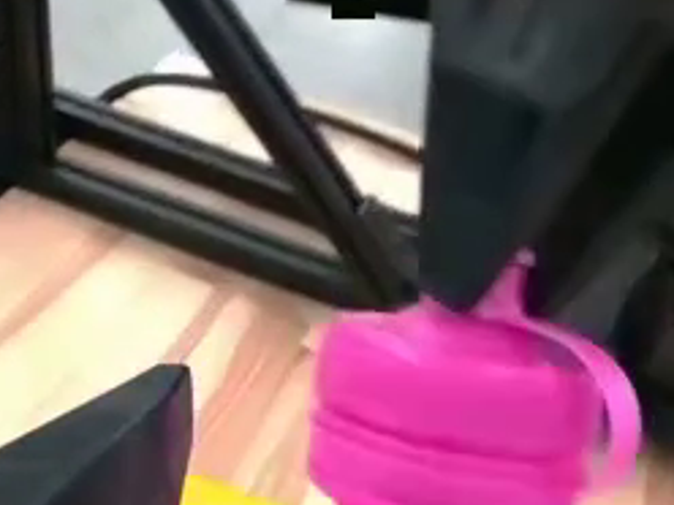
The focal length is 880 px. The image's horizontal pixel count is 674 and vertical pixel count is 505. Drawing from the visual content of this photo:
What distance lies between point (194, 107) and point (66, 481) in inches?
20.89

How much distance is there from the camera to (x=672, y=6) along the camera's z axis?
0.433 feet

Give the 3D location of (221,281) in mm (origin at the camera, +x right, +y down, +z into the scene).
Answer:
(-60, 15, 472)

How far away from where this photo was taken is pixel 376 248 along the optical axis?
43.4 cm

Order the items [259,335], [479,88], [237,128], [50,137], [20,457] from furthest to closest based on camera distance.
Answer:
[237,128], [50,137], [259,335], [479,88], [20,457]

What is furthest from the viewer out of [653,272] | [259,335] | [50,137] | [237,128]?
[237,128]

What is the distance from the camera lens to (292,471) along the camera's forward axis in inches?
15.28

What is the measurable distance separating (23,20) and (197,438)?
224mm

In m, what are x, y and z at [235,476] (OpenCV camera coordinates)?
(-0.043, 0.096, 0.382)

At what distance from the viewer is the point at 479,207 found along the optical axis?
12.5 cm

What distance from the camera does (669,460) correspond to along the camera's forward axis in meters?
0.42

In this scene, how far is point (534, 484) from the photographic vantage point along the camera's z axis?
0.403ft

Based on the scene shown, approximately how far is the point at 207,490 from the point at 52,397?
12.0 cm

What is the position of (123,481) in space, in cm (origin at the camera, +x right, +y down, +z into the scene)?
(-2.0, 2.2, 8.5)

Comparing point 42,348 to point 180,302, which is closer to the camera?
point 42,348

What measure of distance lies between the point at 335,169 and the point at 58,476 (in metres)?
0.36

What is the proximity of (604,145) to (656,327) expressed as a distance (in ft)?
0.95

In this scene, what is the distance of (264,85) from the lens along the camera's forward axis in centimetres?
40.7

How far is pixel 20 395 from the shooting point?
1.309 feet

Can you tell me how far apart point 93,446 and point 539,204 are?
0.07 metres

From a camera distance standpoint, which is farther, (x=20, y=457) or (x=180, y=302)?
(x=180, y=302)

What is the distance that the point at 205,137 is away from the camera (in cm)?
56.3

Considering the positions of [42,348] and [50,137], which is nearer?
[42,348]
